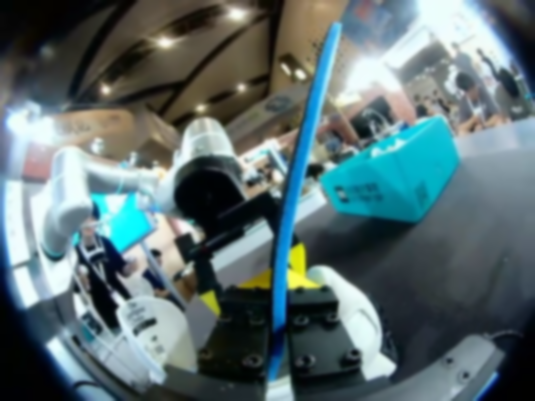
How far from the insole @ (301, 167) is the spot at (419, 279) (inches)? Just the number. 8.5
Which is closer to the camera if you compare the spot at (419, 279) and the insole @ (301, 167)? insole @ (301, 167)
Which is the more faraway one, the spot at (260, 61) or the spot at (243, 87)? spot at (243, 87)
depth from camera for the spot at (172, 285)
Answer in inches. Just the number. 47.0
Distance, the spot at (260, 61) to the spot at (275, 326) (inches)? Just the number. 274.3
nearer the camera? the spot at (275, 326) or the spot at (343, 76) spot at (275, 326)
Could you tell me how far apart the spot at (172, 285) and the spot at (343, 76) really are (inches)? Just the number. 277.3
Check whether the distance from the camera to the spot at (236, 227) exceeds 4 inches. yes
